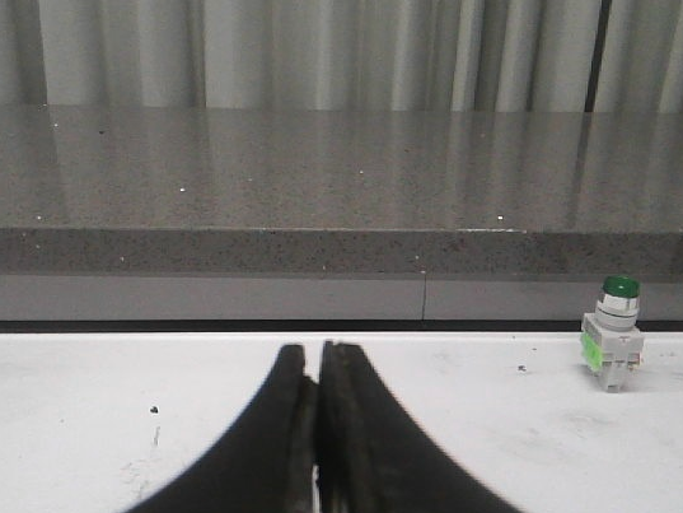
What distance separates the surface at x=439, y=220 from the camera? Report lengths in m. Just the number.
0.528

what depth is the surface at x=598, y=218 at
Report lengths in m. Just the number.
0.547

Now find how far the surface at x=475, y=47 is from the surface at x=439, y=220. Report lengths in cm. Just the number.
64.4

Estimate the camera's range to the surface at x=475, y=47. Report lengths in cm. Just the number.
106.5

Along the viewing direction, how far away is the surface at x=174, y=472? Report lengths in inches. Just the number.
14.8

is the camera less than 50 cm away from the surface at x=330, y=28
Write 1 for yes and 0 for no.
0

